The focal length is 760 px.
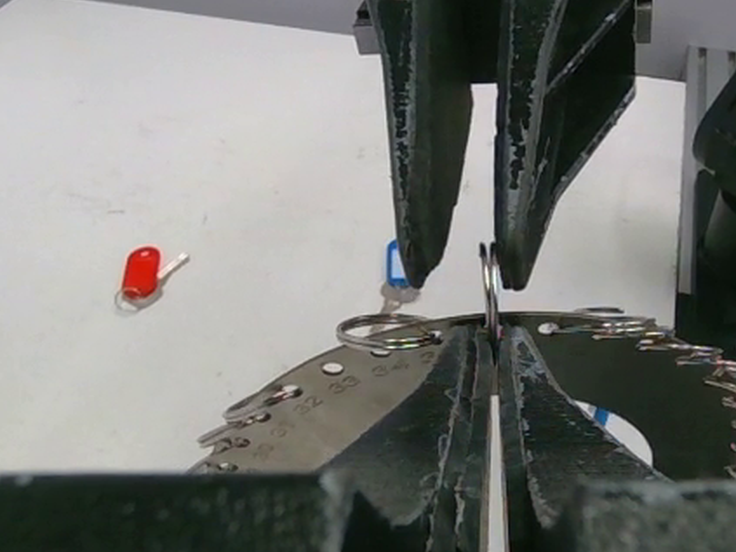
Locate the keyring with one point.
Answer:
(272, 396)

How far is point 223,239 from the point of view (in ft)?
1.845

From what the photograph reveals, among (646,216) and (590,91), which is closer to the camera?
(590,91)

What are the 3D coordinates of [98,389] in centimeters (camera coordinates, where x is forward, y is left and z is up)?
(48.1, 15.5, -6.6)

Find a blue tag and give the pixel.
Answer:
[394,262]

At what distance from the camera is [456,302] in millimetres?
496

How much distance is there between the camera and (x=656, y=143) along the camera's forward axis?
597mm

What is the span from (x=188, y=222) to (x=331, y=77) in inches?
8.36

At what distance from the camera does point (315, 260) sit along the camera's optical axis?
0.540 meters

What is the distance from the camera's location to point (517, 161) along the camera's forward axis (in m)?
0.149

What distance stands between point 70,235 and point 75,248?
1.4 cm

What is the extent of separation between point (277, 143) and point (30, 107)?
0.222 m

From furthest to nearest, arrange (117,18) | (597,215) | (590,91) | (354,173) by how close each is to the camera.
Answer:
1. (117,18)
2. (354,173)
3. (597,215)
4. (590,91)

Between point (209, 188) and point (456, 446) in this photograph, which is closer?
point (456, 446)

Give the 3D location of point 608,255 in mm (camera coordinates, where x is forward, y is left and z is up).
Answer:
(515, -170, 15)

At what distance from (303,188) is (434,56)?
0.452 metres

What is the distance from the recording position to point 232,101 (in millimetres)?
684

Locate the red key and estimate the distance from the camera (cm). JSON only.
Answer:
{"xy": [143, 274], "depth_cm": 53.2}

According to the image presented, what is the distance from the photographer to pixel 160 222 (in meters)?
0.579

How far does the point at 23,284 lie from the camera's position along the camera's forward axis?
54.7cm
